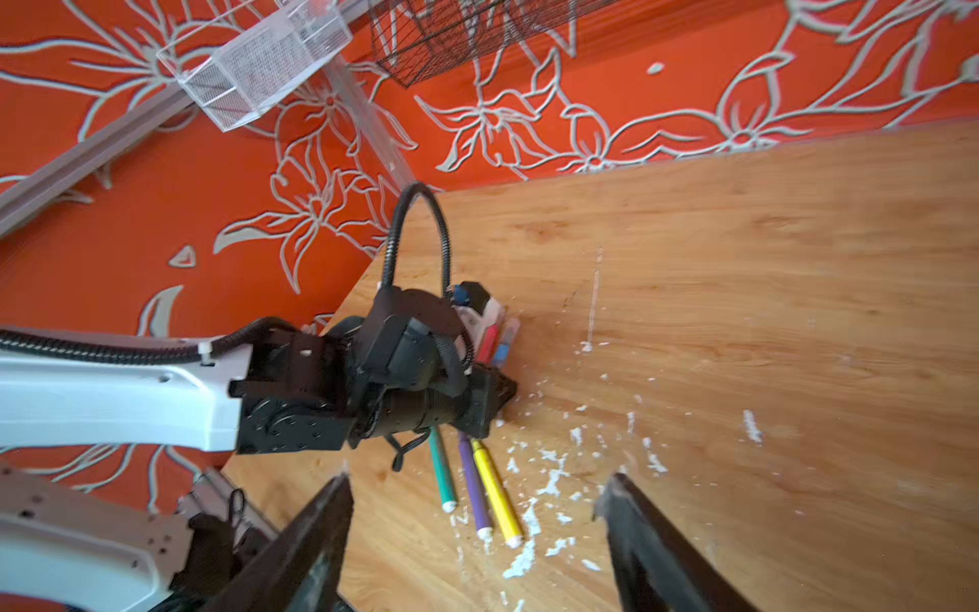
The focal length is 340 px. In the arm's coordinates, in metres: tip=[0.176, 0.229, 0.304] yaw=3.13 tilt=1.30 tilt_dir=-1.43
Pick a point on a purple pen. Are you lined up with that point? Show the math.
Purple pen: pixel (474, 485)
Where the gripper would land if lowered straight down: (644, 605)
Offset right in the image ~ -0.145 m
Offset up in the image ~ 0.101 m
Image right, in the arm's axes = (cos(yaw), sin(yaw)) = (cos(3.13), sin(3.13)) = (-1.000, 0.012)
Image up, in the arm's axes = (-sin(yaw), cos(yaw)) = (-0.012, -1.000)
Move = offset right * image right + offset up * image up = -0.145 * (-1.000, 0.012) + 0.101 * (-0.012, -1.000) = (0.144, -0.103) m
Goal = tip + move = (0.176, 0.229) + (0.144, -0.103) = (0.320, 0.126) m
Distance to move = sqrt(0.144**2 + (-0.103)**2) = 0.177 m
Lined up (within 0.02 m)? 0.177 >= 0.02, so no
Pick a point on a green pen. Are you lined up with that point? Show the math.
Green pen: pixel (443, 477)
Where the gripper would land if lowered straight down: (644, 605)
Offset right in the image ~ -0.184 m
Offset up in the image ~ 0.116 m
Image right, in the arm's axes = (cos(yaw), sin(yaw)) = (cos(3.13), sin(3.13)) = (-1.000, 0.012)
Image up, in the arm's axes = (-sin(yaw), cos(yaw)) = (-0.012, -1.000)
Move = offset right * image right + offset up * image up = -0.184 * (-1.000, 0.012) + 0.116 * (-0.012, -1.000) = (0.183, -0.118) m
Goal = tip + move = (0.176, 0.229) + (0.183, -0.118) = (0.359, 0.111) m
Distance to move = sqrt(0.183**2 + (-0.118)**2) = 0.218 m
Lined up (within 0.02 m)? 0.218 >= 0.02, so no
